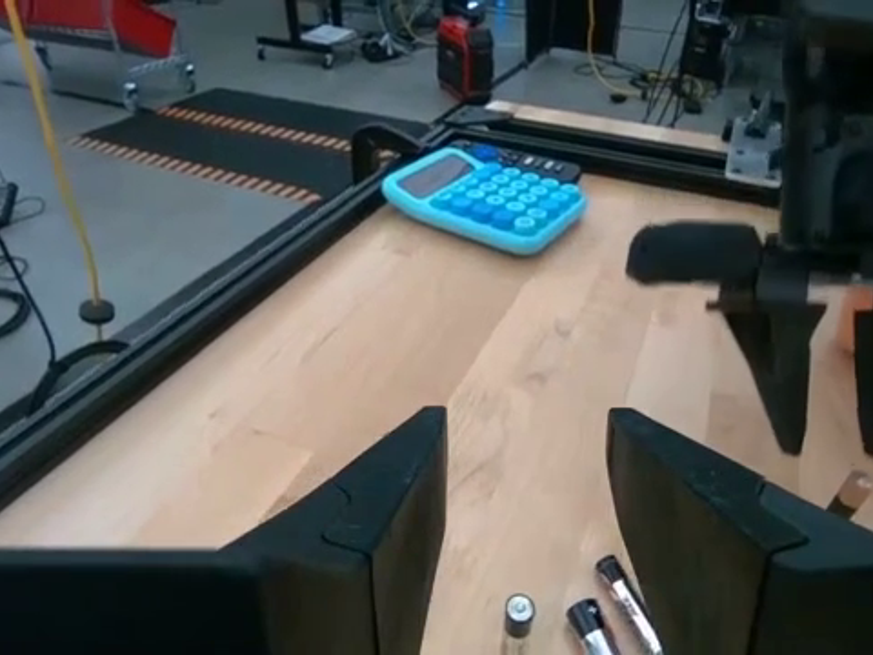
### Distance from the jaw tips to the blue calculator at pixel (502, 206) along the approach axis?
Roughly 39.1 centimetres

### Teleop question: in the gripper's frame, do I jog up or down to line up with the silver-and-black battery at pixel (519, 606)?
Down

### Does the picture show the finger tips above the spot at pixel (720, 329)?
Nope

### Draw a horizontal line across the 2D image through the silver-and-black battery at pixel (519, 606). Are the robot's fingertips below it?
Nope

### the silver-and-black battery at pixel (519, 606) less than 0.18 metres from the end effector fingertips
Yep

